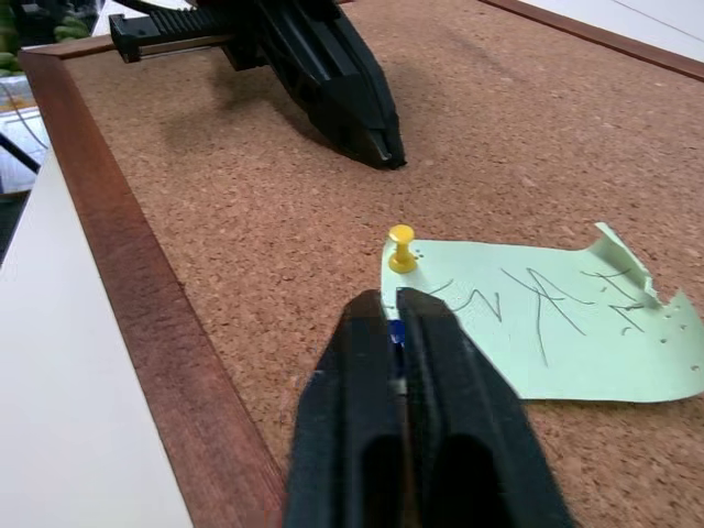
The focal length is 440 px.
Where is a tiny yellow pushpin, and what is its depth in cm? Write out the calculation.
Position in the image: (402, 250)
Opposite edges: (402, 224), (402, 273)
Apparent size = 273 - 224 = 49 px
True size ≈ 1.4 cm
Distance from the camera = focal length · true size / apparent size = 440 · 1.4 / 49 = 12.6 cm
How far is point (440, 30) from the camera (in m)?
0.26
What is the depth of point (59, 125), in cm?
17.7
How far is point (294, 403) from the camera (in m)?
0.10
